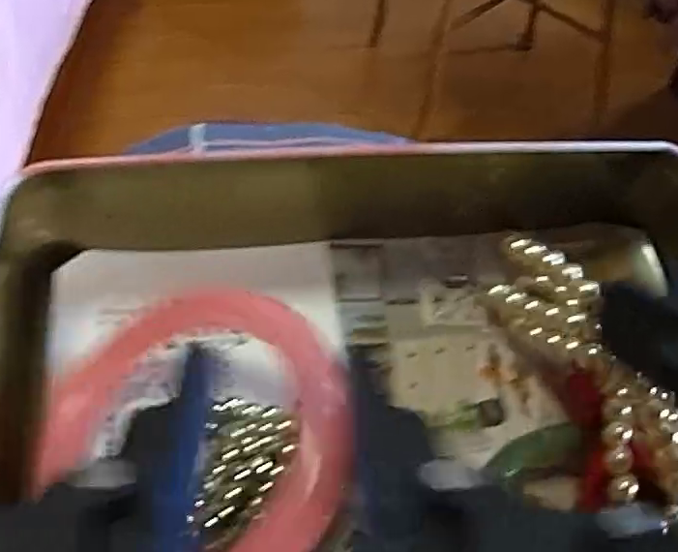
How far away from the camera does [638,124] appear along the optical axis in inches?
50.90

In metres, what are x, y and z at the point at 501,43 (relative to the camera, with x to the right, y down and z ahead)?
(0.439, -0.595, 1.428)

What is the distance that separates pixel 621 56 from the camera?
1479 mm

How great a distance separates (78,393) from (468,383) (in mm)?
106

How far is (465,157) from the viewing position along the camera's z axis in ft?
0.524

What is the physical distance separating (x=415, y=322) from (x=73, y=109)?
117.9cm

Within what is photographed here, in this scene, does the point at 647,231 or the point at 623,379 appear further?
the point at 647,231

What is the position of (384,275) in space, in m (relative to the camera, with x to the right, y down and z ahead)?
(0.014, 0.000, 0.181)

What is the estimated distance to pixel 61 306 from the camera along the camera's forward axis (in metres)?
0.154

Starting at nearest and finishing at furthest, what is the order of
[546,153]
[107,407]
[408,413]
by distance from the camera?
[408,413]
[107,407]
[546,153]

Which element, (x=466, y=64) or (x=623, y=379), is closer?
(x=623, y=379)

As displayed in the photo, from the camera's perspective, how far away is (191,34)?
4.376 ft

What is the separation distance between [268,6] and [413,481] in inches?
61.31

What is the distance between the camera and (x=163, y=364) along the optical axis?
141mm

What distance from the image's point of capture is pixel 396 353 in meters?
0.168

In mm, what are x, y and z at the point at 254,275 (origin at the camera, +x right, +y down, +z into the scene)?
(-25, 0, 175)

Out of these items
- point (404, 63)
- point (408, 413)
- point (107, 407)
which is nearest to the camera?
point (408, 413)

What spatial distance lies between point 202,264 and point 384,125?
1076 millimetres

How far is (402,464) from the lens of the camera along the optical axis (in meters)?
0.088

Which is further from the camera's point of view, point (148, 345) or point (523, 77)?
point (523, 77)

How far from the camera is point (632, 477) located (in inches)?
5.04

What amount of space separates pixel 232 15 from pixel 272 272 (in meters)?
1.415

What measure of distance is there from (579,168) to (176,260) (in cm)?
12.7
